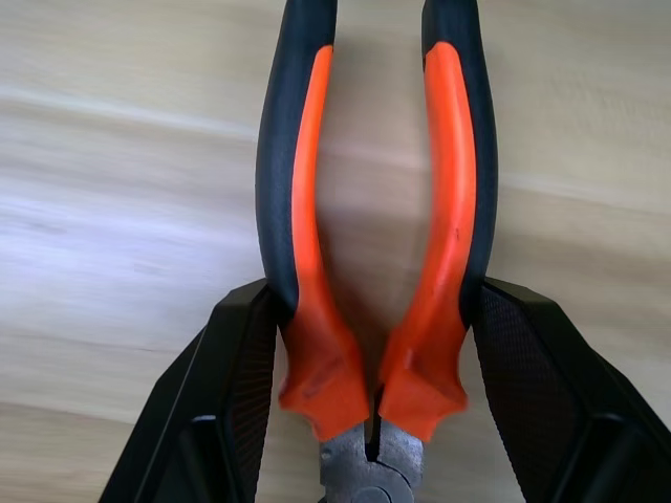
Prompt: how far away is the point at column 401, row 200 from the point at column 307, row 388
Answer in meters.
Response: 0.05

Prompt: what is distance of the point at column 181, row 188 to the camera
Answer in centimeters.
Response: 11

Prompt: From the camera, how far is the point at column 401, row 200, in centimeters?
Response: 11

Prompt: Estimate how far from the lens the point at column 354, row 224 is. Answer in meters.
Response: 0.11

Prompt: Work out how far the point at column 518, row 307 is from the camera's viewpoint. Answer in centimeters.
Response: 7

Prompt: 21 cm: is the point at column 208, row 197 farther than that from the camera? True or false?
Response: False.

